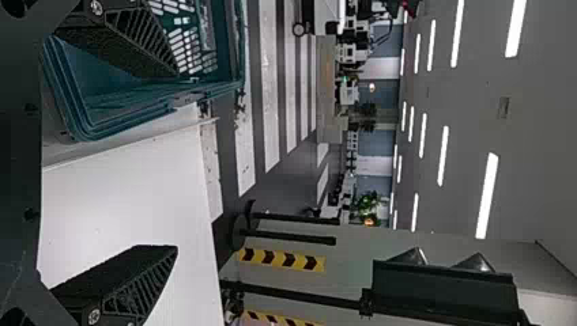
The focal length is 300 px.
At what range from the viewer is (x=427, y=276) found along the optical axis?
161.4cm

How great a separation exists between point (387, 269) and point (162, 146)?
60.67 inches

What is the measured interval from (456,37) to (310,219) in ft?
15.890

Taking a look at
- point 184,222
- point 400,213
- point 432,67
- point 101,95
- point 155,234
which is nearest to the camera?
point 101,95

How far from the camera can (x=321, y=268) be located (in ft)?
8.125

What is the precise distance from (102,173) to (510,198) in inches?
155.10

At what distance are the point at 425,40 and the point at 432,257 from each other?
775.0 centimetres

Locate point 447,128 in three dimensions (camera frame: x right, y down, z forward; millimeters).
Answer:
(3176, -670, 5891)

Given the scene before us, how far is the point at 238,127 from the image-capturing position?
8.584ft

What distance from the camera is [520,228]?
301.4 centimetres

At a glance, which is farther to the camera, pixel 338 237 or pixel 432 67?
pixel 432 67

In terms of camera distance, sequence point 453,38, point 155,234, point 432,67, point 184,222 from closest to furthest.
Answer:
point 155,234 → point 184,222 → point 453,38 → point 432,67

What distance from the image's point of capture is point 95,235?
39.2 cm

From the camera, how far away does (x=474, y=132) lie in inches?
173.87

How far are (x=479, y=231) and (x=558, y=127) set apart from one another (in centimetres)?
192.6

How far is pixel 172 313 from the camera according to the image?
55.8 centimetres

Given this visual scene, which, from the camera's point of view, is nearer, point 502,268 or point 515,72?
point 502,268

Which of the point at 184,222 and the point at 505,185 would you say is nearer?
the point at 184,222

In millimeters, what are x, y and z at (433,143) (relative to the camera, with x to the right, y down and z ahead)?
(3409, -433, 6926)

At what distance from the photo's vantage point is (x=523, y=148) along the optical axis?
3043 mm

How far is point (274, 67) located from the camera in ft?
11.432

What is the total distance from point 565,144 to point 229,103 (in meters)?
2.790

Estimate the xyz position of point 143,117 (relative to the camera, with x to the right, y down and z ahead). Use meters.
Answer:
(-0.122, -0.037, 0.248)
